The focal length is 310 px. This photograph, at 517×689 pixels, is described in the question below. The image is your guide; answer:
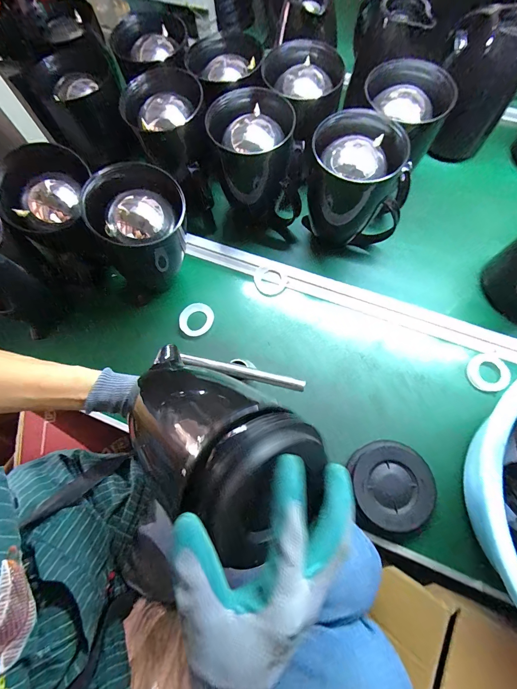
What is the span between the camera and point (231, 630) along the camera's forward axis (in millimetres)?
191

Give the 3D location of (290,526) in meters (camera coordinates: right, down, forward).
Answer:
(0.021, 0.116, 0.198)

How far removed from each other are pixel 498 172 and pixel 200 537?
0.90 m

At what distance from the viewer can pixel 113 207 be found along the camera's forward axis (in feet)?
1.37

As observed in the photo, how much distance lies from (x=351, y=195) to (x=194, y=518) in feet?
1.60

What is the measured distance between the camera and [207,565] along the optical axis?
0.20m

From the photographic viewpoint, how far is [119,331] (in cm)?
62.8

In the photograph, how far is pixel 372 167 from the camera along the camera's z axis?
1.467 ft

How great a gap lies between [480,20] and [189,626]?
0.89 metres

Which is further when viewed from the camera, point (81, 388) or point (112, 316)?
point (112, 316)

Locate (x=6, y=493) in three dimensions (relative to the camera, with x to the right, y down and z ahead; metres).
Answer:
(-0.207, 0.123, 0.254)

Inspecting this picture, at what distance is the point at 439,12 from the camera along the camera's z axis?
24.79 inches

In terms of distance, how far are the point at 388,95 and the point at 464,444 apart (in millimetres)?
552

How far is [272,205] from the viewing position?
23.08 inches

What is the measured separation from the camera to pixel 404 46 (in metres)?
0.52

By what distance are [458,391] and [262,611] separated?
1.458 ft

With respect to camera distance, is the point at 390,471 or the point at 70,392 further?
the point at 390,471

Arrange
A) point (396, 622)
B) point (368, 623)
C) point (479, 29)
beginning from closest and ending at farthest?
point (368, 623) < point (396, 622) < point (479, 29)

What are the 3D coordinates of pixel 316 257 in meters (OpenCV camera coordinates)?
(0.115, -0.171, 0.608)

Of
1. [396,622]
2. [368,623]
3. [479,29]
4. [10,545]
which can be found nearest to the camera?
[10,545]

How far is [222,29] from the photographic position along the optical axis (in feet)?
2.77

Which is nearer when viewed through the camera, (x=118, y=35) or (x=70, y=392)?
(x=70, y=392)

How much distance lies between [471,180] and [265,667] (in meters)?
0.92
